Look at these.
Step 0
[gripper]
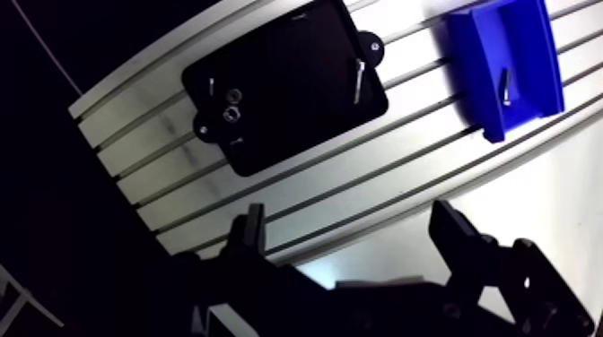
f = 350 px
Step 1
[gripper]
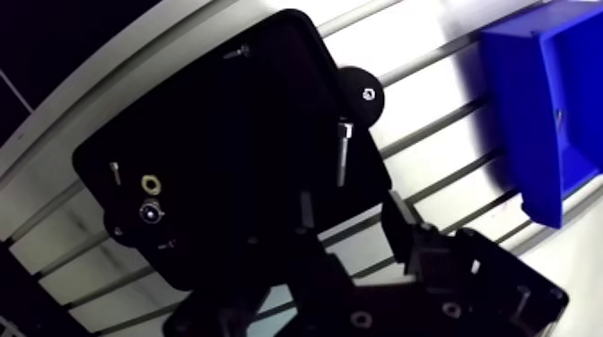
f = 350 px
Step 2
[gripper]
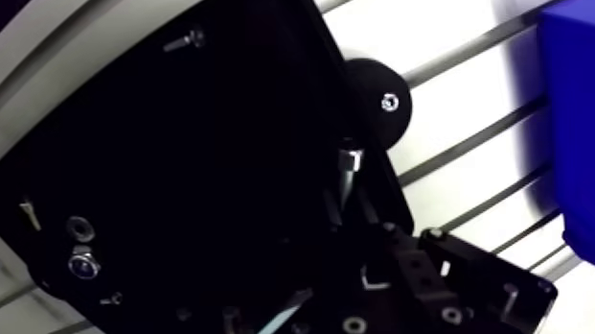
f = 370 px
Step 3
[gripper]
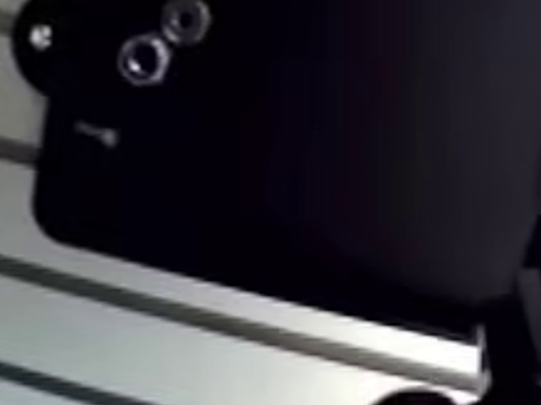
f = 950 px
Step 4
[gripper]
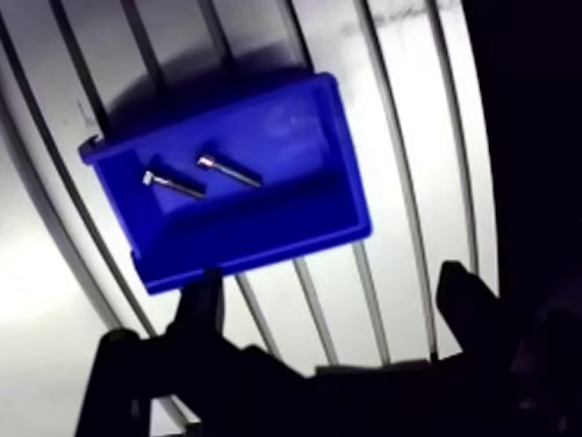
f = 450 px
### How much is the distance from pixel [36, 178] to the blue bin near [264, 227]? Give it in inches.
I get 7 inches.

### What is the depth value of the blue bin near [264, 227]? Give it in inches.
Roughly 12 inches.

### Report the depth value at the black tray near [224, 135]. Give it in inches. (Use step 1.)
Roughly 9 inches from the viewpoint.

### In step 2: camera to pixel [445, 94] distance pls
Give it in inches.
Roughly 7 inches from the viewpoint.

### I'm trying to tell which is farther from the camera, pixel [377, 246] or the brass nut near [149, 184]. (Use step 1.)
Pixel [377, 246] is further away.

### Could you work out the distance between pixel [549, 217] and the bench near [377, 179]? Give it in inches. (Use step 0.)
It comes to 13 inches.

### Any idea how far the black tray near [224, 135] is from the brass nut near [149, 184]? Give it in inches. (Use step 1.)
About 3 inches.

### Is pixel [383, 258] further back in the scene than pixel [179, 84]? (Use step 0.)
Yep

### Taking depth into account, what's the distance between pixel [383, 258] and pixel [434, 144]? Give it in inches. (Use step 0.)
Roughly 7 inches in a straight line.

